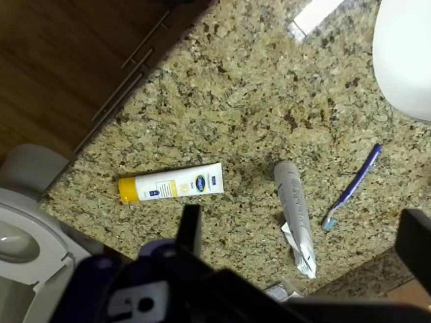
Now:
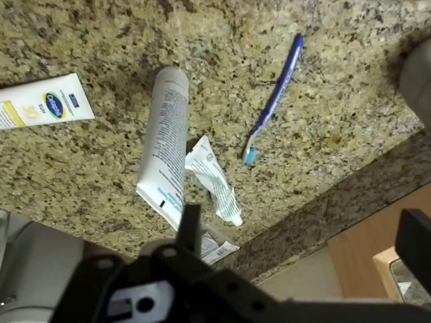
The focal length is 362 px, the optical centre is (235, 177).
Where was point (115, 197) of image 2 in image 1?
[217, 251]
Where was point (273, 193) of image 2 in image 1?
[340, 253]
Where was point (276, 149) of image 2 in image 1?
[348, 219]
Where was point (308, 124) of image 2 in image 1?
[375, 202]
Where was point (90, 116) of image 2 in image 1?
[221, 191]
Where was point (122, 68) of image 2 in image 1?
[252, 160]
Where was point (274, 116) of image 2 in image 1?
[351, 195]
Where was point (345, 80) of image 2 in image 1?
[405, 173]
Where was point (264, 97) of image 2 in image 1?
[346, 182]
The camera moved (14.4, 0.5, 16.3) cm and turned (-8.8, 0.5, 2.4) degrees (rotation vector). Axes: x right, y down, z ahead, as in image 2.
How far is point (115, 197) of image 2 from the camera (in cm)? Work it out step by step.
In image 1: (217, 251)
Lens distortion: small
Corrected for the turn = (217, 251) rotated by (8.8, -0.5, -2.4) degrees = (216, 195)
Disparity in x = 216 - 115 = 101 px
Pixels from centre = 216 - 235 = -19 px
Depth = (focal length × move right - pixels from centre × move ahead) / disparity = (362 × 14.4 - (-19) × 16.3) / 101 = (5212.8 - (-309.7)) / 101 = 5522.5 / 101 = 54.7 cm
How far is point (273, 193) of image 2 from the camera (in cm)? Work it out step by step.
In image 1: (340, 253)
Lens distortion: small
Corrected for the turn = (340, 253) rotated by (8.8, -0.5, -2.4) degrees = (336, 192)
Disparity in x = 336 - 273 = 63 px
Pixels from centre = 336 - 235 = 101 px
Depth = (focal length × move right - pixels from centre × move ahead) / disparity = (362 × 14.4 - 101 × 16.3) / 63 = (5212.8 - 1646.3) / 63 = 3566.5 / 63 = 56.6 cm
